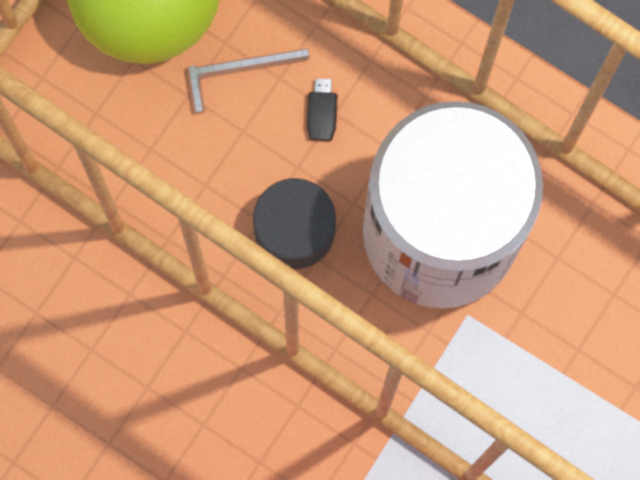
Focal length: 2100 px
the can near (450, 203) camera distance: 89 centimetres
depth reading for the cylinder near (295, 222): 97 centimetres
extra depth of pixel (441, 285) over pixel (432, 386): 14 centimetres
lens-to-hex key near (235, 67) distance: 101 centimetres
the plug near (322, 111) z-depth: 100 centimetres
